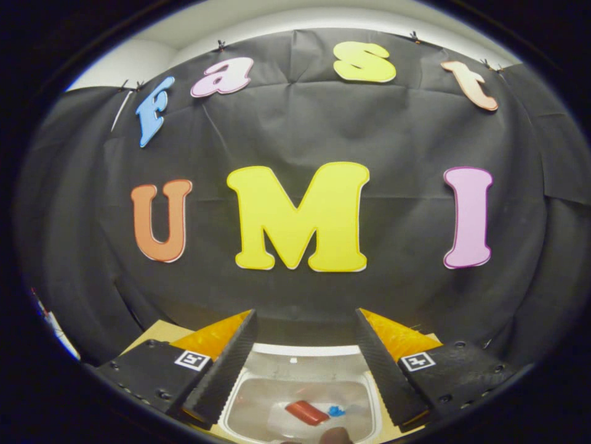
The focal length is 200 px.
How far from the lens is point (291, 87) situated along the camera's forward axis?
0.451 m

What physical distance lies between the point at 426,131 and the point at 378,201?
0.277m

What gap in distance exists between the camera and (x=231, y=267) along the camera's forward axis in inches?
19.63

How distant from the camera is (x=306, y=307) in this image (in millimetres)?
480

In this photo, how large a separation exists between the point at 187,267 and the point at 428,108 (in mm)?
895

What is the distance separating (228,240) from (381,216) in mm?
393

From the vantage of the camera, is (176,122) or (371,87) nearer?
(371,87)

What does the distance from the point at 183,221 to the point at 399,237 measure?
1.951ft

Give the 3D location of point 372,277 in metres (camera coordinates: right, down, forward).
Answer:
(0.191, 0.155, 0.444)

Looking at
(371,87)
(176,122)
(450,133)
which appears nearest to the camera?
(450,133)

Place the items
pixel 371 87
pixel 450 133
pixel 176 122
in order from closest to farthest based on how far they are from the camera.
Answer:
pixel 450 133
pixel 371 87
pixel 176 122

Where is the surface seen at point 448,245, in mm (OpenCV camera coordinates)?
(393, 66, 390)

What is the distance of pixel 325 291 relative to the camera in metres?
0.468

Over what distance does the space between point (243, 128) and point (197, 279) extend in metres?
0.511

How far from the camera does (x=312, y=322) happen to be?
481 mm

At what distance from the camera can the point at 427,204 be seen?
1.314 feet

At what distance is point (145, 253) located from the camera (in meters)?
0.555

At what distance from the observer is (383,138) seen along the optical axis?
417 mm

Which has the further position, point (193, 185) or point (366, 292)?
point (193, 185)

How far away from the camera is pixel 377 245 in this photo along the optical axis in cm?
43.7

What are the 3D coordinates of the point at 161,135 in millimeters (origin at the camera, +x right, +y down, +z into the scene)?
(-500, -362, 530)

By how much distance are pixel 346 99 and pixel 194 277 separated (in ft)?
2.384

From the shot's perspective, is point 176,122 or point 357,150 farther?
point 176,122
